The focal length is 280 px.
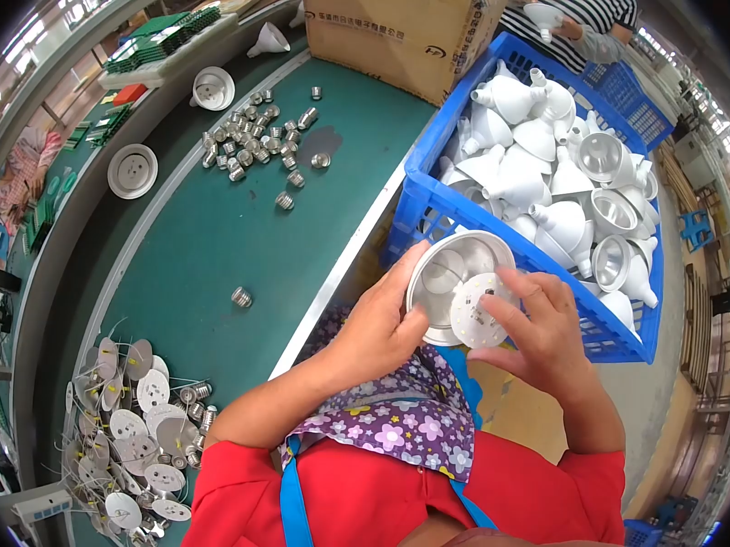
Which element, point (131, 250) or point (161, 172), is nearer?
point (131, 250)

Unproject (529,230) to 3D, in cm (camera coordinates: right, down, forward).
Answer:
(36.1, -9.7, 53.4)

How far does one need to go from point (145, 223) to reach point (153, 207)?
35 millimetres

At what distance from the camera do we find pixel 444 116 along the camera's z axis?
39.9cm

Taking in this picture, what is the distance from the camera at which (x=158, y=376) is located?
12.87 inches

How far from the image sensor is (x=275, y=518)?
0.141 meters

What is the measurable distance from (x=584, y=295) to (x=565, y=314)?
0.237m

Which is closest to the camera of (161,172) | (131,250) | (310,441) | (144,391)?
(310,441)

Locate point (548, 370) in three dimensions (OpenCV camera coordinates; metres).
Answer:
(0.158, 0.081, 0.192)

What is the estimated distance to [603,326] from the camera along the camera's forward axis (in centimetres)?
35.9

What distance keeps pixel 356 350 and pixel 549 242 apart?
462 mm

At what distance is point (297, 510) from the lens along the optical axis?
0.153 m

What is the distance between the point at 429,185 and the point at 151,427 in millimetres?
539

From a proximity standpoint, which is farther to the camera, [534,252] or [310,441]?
[534,252]

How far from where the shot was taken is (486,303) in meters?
0.233

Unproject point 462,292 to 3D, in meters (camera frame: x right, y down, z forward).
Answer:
(0.090, 0.017, 0.249)

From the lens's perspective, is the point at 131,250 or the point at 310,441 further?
the point at 131,250

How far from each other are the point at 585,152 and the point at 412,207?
435mm

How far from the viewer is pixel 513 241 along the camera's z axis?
353 millimetres

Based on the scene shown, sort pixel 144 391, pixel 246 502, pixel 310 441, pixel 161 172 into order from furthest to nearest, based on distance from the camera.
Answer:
pixel 161 172 > pixel 144 391 > pixel 310 441 > pixel 246 502

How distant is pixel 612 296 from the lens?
417mm

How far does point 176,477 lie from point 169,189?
1.737 feet

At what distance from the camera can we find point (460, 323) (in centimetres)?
25.1
